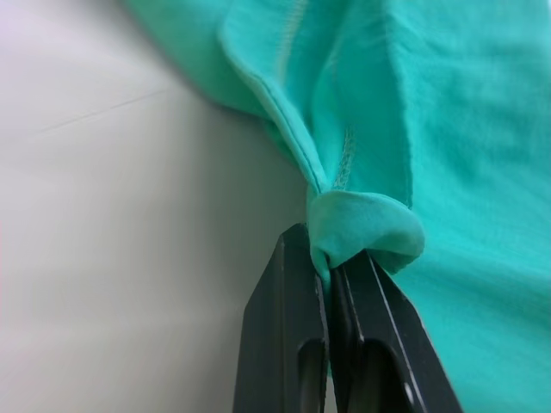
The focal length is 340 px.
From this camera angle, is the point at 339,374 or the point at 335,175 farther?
the point at 335,175

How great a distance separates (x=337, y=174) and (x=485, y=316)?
0.180 feet

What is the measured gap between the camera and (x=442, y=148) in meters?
0.11

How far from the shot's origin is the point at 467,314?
0.292ft

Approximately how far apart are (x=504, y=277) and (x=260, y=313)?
74 millimetres

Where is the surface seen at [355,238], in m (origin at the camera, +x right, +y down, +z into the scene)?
(0.016, 0.006, 0.066)

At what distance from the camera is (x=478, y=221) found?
0.340 feet

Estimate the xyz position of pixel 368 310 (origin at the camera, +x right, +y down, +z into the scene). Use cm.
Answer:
(1.6, 1.8, 6.0)

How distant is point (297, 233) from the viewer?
2.81 inches

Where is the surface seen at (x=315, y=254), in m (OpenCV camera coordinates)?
(0.008, 0.009, 0.066)

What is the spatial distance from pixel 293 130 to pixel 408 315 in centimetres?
4.6

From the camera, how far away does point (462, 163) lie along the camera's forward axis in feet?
0.35

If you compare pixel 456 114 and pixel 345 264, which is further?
pixel 456 114

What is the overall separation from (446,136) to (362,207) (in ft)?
0.19

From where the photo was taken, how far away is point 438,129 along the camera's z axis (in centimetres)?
10.7

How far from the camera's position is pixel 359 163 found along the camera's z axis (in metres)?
0.10

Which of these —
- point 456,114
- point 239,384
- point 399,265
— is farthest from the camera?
point 456,114

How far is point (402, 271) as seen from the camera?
0.09 metres

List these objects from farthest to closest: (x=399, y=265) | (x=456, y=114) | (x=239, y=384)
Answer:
(x=456, y=114) → (x=399, y=265) → (x=239, y=384)

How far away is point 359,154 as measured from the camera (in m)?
0.10

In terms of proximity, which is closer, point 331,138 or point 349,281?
point 349,281
